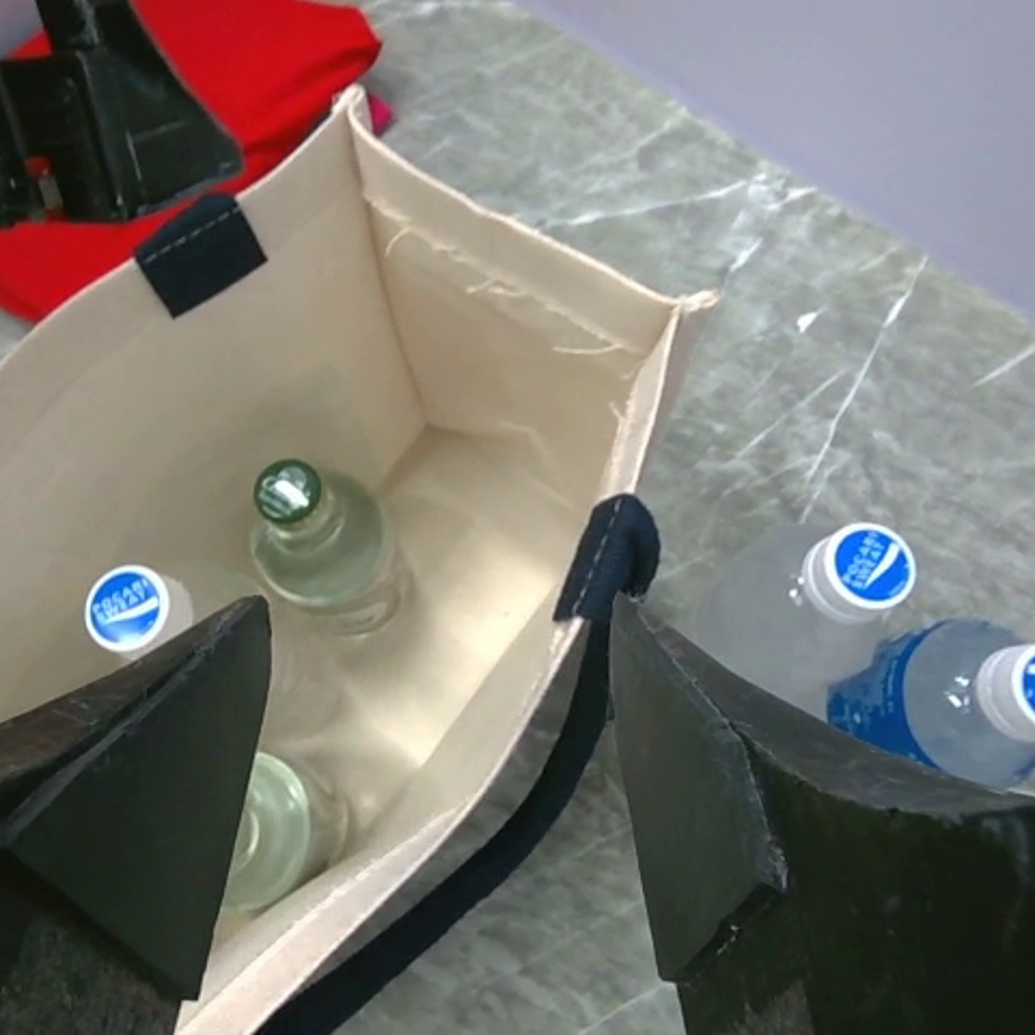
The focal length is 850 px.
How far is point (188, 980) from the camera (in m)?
0.11
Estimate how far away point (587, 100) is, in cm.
59.8
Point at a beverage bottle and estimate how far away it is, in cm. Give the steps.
Location: (326, 550)
Edge pixels: (285, 600), (368, 490)
Size in pixels = √((368 − 285)² + (600 − 490)²) = 138 px
Physical size ≈ 6.3 cm
Depth = focal length × physical size / size in pixels = 850 × 6.3 / 138 = 38.8 cm
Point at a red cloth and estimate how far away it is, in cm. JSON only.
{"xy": [264, 63], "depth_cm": 55.1}
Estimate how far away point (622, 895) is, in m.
0.44
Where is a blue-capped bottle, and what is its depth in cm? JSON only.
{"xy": [962, 699], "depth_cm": 29.3}
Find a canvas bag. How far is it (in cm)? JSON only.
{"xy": [354, 322], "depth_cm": 36.0}
